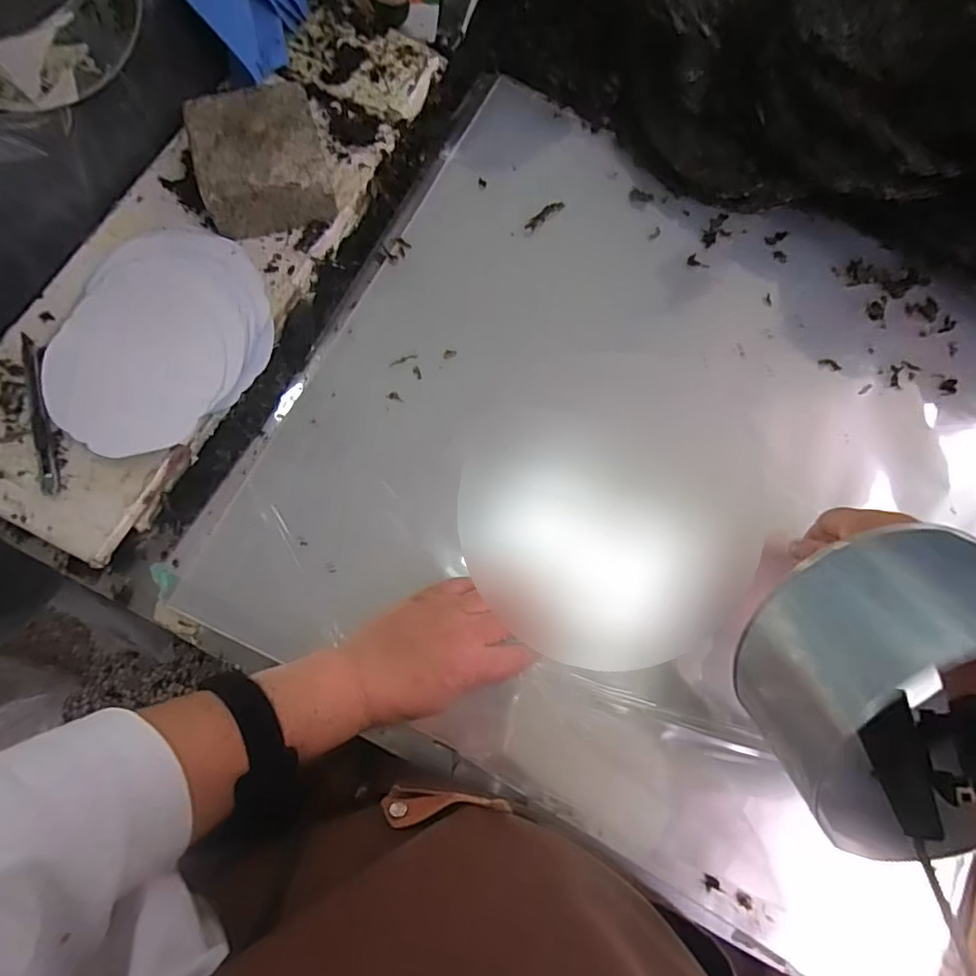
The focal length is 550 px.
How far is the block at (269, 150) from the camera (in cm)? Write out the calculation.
Opposite edges: (249, 88), (278, 233)
True size across the view ≈ 12.3 cm
Apparent size = √((278 − 249)² + (233 − 88)²) = 148 px
Depth = focal length × true size ÷ apparent size = 550 × 12.3 ÷ 148 = 45.7 cm
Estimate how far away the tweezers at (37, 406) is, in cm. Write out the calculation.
Opposite edges: (28, 335), (54, 495)
True size across the view ≈ 12.3 cm
Apparent size = √((54 − 28)² + (495 − 335)²) = 162 px
Depth = focal length × true size ÷ apparent size = 550 × 12.3 ÷ 162 = 41.8 cm
